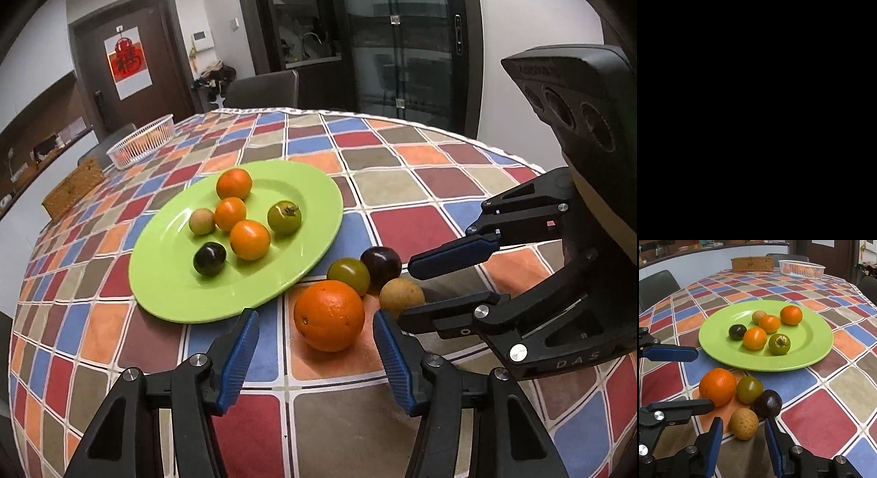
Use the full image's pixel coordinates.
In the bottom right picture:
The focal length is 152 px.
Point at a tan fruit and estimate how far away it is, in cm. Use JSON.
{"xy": [744, 424], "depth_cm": 12.2}
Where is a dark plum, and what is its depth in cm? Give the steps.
Location: (768, 404)
Edge pixels: (758, 396), (777, 415)
Size in pixels = √((777 - 758)² + (415 - 396)²) = 27 px
Actual size ≈ 2.5 cm
Distance from the camera = focal length · actual size / size in pixels = 152 · 2.5 / 27 = 14.1 cm
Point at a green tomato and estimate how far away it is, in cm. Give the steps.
Location: (749, 389)
Edge pixels: (738, 400), (757, 379)
Size in pixels = √((757 - 738)² + (400 - 379)²) = 28 px
Actual size ≈ 2.8 cm
Distance from the camera = focal length · actual size / size in pixels = 152 · 2.8 / 28 = 15.2 cm
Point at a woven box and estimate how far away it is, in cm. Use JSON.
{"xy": [752, 263], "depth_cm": 69.9}
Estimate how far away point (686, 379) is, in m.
0.192
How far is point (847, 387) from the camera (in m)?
0.159
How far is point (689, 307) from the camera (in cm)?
38.1
